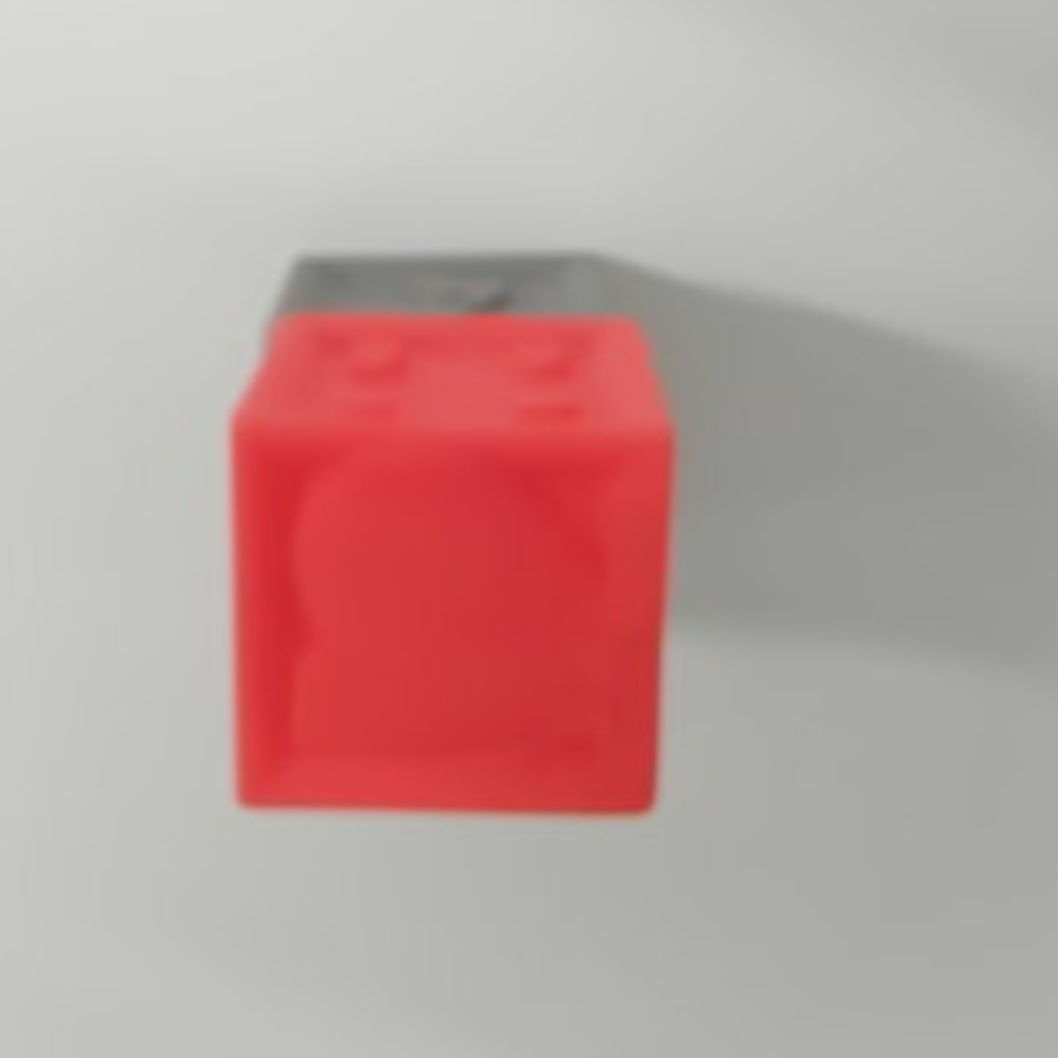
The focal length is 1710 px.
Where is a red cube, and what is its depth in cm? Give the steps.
Location: (447, 474)
Endpoints: (238, 561), (664, 561)
Apparent size = 664 - 238 = 426 px
True size ≈ 5.2 cm
Distance from the camera = focal length · true size / apparent size = 1710 · 5.2 / 426 = 20.9 cm
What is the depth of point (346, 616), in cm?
21.0
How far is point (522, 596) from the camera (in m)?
0.209
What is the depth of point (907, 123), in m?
0.299
